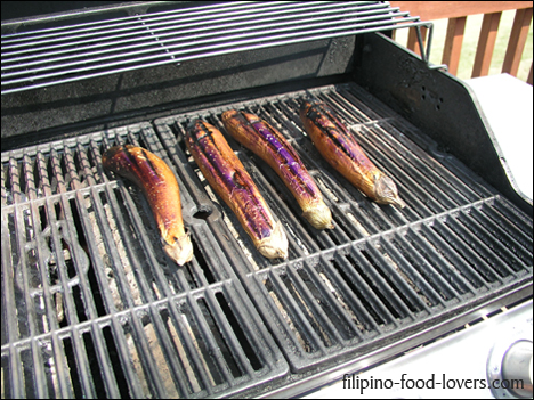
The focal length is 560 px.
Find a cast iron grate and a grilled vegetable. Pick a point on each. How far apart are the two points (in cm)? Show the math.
Cast iron grate: pixel (367, 235), depth ≈ 69.1 cm
Grilled vegetable: pixel (235, 188), depth ≈ 71.0 cm
Difference in the image plane ≈ 17.5 cm
Depth difference = 71.0 - 69.1 = 1.9 cm
Straight-line distance = √(difference in the image plane² + depth difference²) = √(17.5² + 1.9²) = 17.6 cm
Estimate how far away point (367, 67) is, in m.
0.970
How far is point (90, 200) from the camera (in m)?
0.729
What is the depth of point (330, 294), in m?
0.623
